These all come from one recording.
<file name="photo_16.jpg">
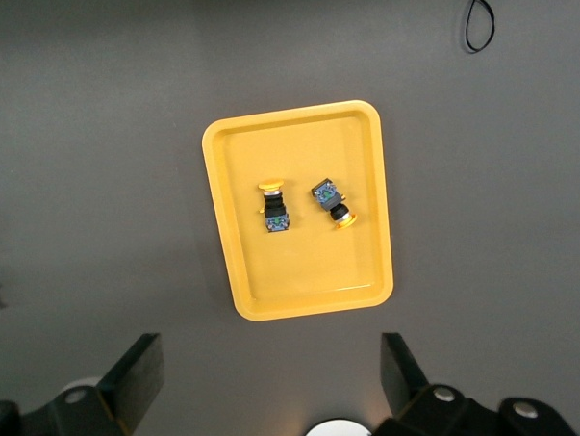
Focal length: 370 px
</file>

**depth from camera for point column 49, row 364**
69.0 centimeters.

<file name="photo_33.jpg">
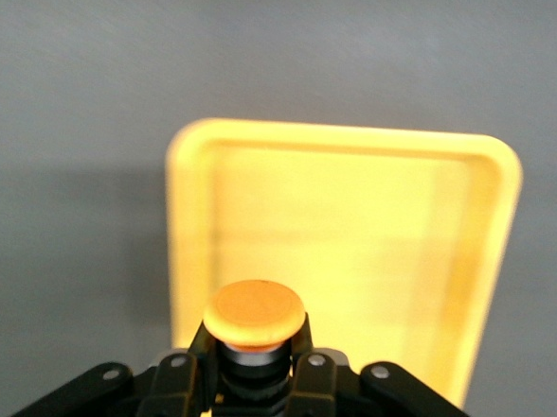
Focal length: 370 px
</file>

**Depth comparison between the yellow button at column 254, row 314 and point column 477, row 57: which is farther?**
Point column 477, row 57.

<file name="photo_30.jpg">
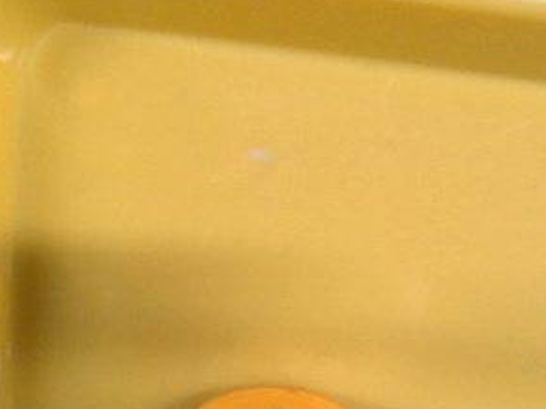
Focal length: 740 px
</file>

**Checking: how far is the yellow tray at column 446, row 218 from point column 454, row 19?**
4.8 centimeters.

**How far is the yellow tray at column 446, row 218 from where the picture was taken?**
17.2 centimeters.

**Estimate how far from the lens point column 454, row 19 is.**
14.5 centimeters.

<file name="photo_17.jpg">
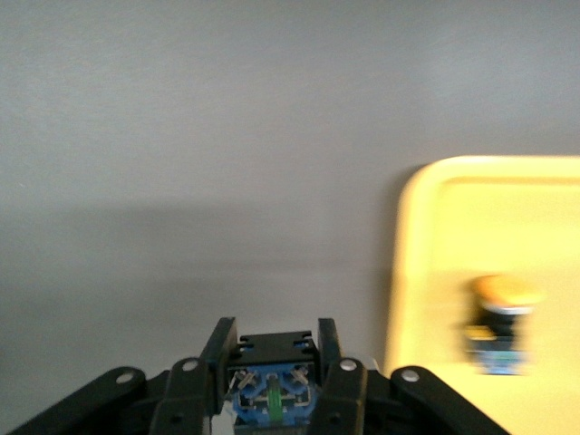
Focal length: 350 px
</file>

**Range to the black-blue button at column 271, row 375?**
12.9 centimeters.

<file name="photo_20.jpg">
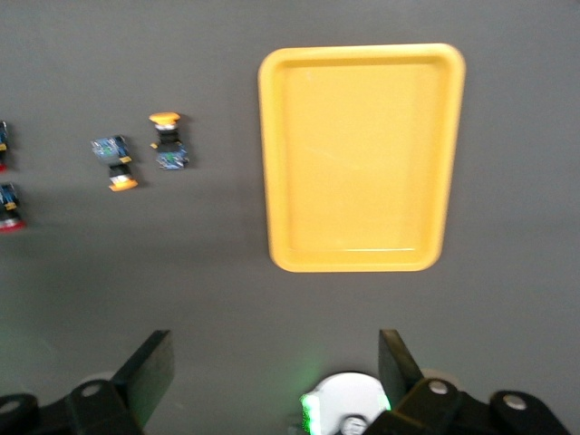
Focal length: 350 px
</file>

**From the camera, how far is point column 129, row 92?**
50.8 centimeters.

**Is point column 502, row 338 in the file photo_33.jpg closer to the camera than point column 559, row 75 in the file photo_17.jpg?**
No.

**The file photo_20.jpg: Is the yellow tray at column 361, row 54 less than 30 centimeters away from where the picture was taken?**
No.

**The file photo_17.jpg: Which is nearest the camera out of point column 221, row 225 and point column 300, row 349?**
Point column 300, row 349.

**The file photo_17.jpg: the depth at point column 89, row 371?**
34.6 centimeters.

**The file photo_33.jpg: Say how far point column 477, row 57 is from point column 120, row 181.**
29.7 centimeters.

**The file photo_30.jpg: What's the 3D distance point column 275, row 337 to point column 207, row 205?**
3.6 centimeters.

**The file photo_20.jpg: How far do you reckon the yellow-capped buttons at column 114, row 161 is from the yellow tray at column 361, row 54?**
38.8 centimeters.

